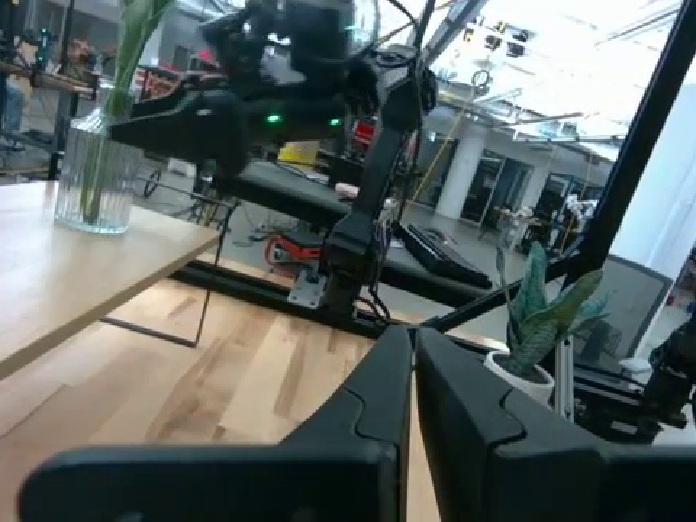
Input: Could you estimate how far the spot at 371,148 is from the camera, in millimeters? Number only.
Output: 714
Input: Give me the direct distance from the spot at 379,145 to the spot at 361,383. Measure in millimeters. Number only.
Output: 660
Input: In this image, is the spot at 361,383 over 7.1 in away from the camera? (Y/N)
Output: N
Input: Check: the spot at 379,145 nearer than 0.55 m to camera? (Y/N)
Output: N
